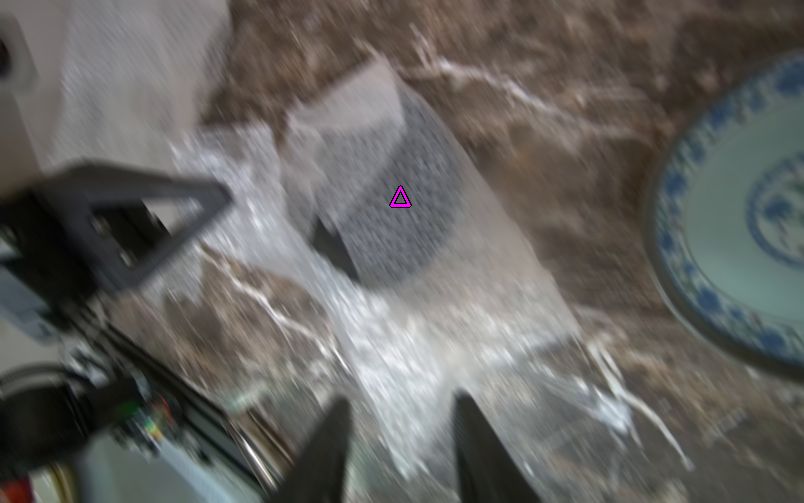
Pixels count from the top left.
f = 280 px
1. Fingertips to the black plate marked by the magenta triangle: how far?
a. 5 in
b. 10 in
a
